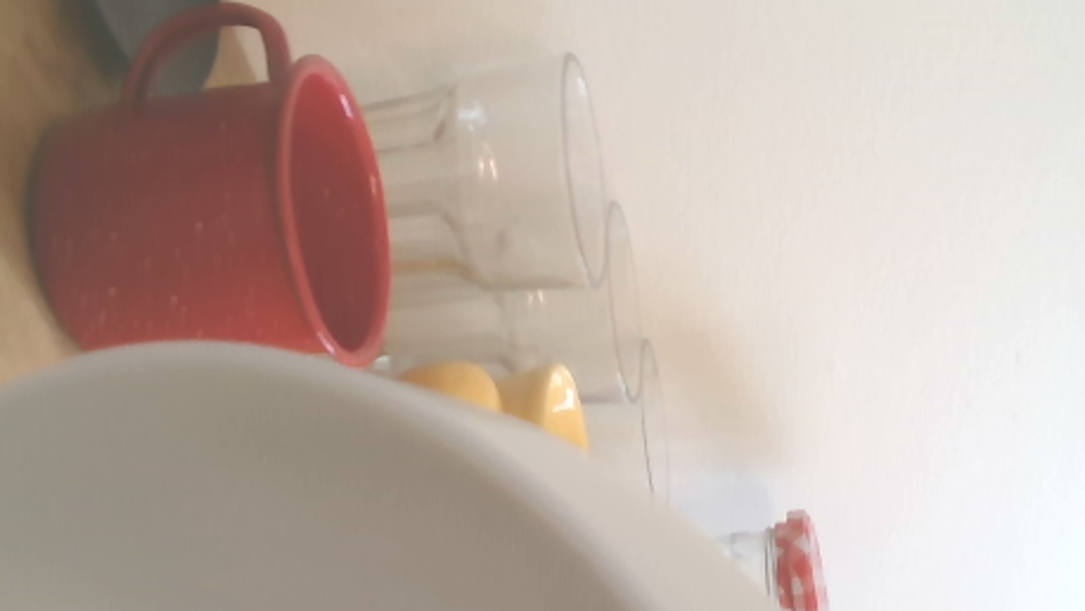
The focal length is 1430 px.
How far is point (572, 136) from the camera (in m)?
0.496
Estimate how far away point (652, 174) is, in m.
0.633
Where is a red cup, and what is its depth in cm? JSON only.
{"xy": [219, 214], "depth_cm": 37.5}
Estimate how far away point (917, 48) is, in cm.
59.3
